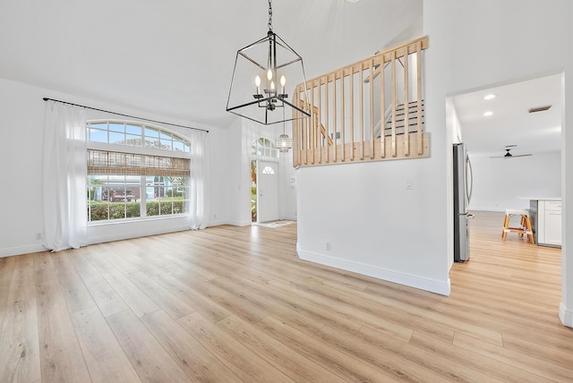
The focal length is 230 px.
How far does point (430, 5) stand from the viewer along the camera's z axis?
2641 mm

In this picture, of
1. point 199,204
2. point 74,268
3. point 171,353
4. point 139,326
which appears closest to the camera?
point 171,353

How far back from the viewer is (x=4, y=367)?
151cm

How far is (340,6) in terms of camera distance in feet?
13.0

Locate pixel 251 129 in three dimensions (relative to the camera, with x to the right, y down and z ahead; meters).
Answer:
(-1.14, -2.00, 7.37)

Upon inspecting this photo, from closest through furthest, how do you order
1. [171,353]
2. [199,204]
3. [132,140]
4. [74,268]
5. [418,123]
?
[171,353], [418,123], [74,268], [132,140], [199,204]

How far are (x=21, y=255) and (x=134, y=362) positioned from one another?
4.40 metres

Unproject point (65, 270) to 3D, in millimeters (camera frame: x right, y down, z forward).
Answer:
(-3164, 1136, 3289)

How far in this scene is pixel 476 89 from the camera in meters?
2.34

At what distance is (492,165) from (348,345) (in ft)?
39.5

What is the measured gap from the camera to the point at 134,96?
4.92m

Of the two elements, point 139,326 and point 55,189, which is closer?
point 139,326

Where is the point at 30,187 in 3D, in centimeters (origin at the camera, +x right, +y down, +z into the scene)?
(-464, -7, 417)

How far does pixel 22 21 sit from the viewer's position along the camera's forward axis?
10.3 ft

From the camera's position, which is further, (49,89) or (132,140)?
(132,140)

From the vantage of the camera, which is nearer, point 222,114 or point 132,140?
point 132,140

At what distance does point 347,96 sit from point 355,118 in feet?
2.10

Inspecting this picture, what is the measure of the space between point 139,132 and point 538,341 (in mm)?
7215

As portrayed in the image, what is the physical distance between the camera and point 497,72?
218 centimetres

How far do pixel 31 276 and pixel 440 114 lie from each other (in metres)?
5.48

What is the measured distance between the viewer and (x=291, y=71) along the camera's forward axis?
5.38 m

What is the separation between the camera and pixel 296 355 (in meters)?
1.60

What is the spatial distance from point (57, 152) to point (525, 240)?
9318 mm
